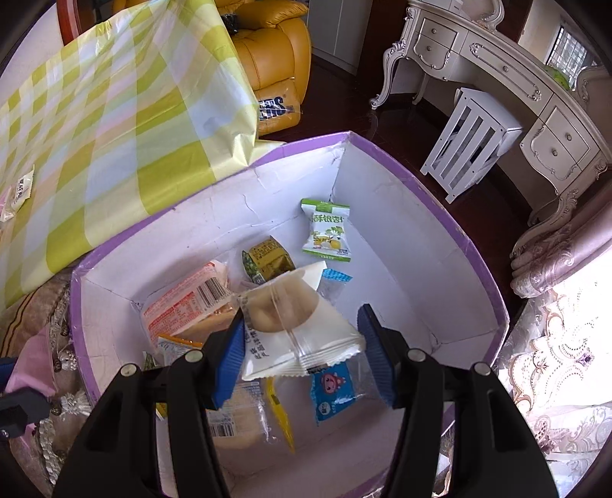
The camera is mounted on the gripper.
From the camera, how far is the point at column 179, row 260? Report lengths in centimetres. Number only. 23.0
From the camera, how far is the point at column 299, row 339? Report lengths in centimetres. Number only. 9.4
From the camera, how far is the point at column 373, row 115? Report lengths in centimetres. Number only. 121.8
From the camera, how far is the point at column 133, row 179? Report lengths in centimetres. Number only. 13.9
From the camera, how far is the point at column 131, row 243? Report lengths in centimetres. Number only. 16.2
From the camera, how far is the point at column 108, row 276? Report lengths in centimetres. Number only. 16.2
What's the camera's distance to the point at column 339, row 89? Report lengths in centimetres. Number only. 133.6
